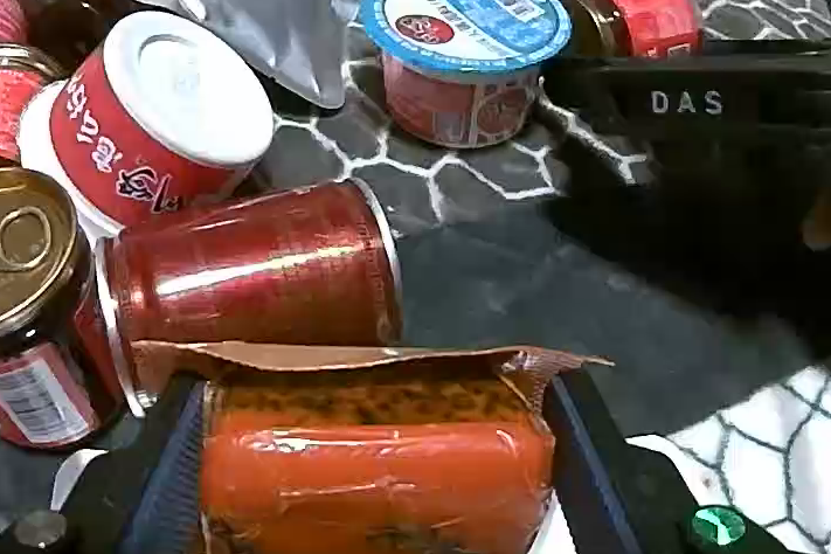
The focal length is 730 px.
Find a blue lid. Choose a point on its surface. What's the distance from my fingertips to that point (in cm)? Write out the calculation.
Where the fingertips would meet: pixel (381, 393), depth ~ 13.1 cm
Blue lid: pixel (445, 19), depth ~ 25.3 cm
Ahead = object depth - fingertip depth = 25.3 - 13.1 = 12.2 cm
Right of the fingertips ~ 2.3 cm
Down from the fingertips ~ -10.1 cm
Distance = sqrt(ahead**2 + right**2 + down**2) = sqrt(12.2**2 + 2.3**2 + (-10.1)**2) = 16.0 cm
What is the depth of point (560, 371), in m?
0.110
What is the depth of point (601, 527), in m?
0.082
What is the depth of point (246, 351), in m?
0.112
